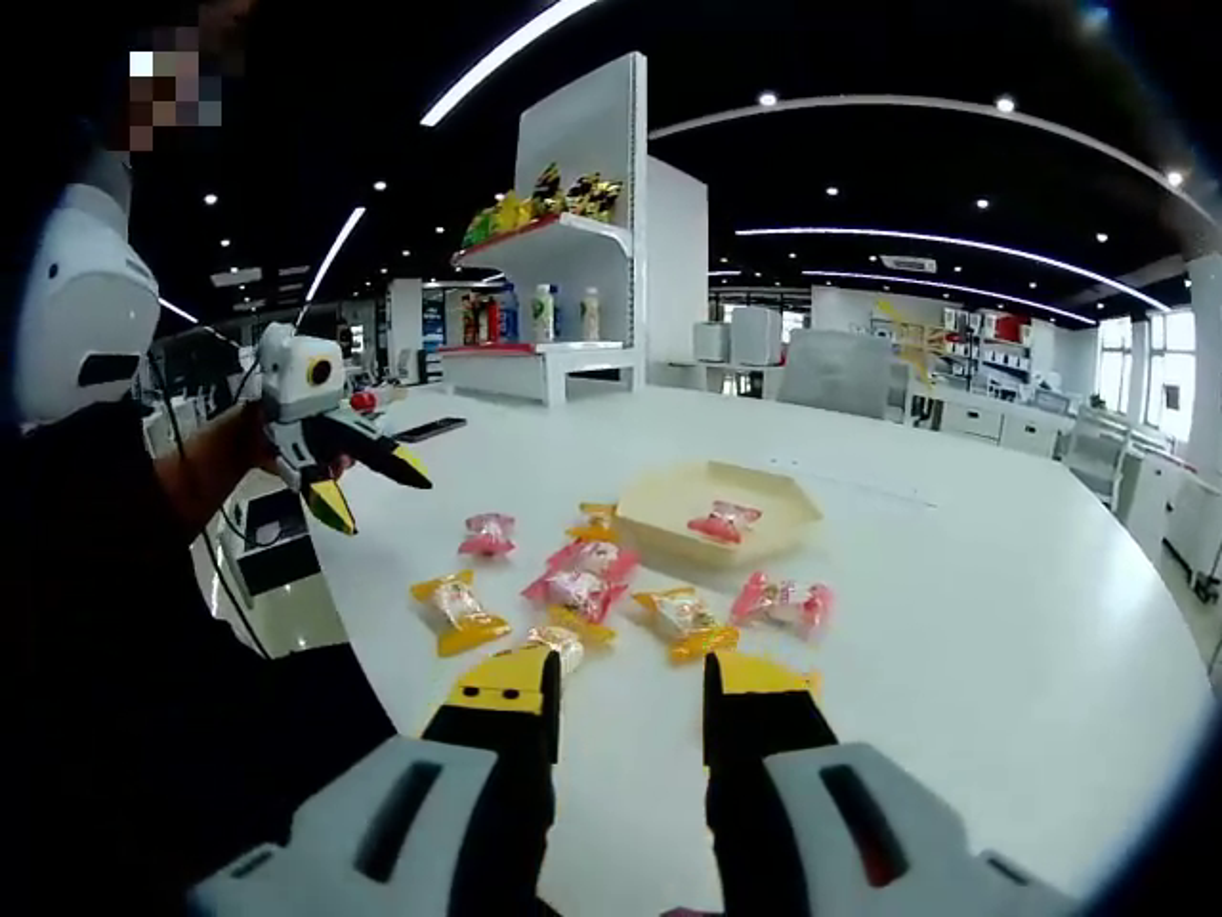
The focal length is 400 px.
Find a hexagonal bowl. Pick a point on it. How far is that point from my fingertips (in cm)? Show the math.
Where the fingertips would meet: at (660, 624), depth ≈ 12.8 cm
Hexagonal bowl: at (676, 495), depth ≈ 46.5 cm
Forward = object depth - fingertip depth = 46.5 - 12.8 = 33.7 cm
Right of the fingertips ≈ 4.6 cm
Down from the fingertips ≈ -1.4 cm
Straight-line distance = √(forward² + right² + down²) = √(33.7² + 4.6² + (-1.4)²) = 34.0 cm
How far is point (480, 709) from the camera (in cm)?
6.7
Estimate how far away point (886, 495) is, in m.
0.469
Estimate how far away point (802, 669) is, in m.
0.210
